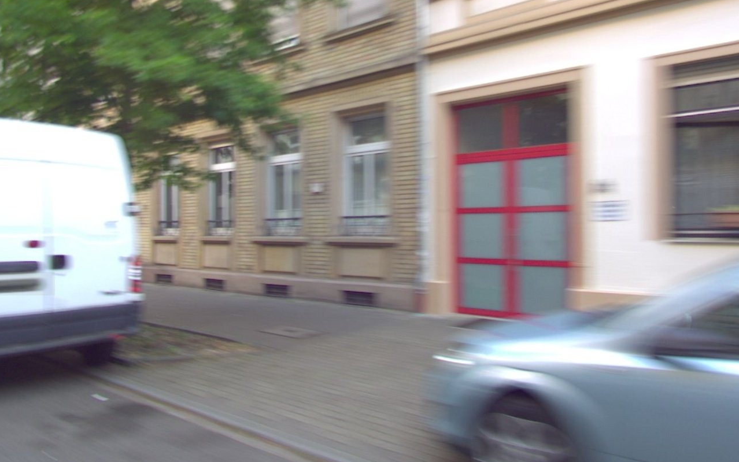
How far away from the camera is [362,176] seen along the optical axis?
10.8 metres

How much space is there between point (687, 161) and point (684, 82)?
3.45 ft

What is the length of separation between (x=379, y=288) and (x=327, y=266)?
1.27m

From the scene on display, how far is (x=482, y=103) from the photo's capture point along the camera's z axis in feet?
28.3

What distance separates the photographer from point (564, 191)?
317 inches

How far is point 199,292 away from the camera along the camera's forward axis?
12866mm

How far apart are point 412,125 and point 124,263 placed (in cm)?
522

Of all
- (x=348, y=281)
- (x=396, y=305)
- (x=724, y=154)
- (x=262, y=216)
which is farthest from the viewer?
(x=262, y=216)

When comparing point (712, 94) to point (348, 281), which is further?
point (348, 281)

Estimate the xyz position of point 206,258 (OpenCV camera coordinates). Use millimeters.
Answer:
(-3667, 604, 12827)

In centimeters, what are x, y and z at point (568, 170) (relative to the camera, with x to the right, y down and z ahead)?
(270, -80, 800)

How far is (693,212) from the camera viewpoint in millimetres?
7602

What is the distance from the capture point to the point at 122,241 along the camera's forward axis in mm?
5719

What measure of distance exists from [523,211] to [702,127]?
2.39m

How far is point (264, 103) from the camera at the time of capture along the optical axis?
7089mm

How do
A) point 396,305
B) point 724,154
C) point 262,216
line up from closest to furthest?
point 724,154, point 396,305, point 262,216

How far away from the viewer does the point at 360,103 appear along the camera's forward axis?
32.9ft

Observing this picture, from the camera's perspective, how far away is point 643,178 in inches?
284

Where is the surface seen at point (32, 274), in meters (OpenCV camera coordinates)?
(-3.00, 0.38, 5.01)

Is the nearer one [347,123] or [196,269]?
[347,123]

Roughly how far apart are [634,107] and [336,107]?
4.99m

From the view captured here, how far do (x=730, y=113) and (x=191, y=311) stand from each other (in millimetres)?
8766

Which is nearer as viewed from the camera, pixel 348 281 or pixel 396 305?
pixel 396 305
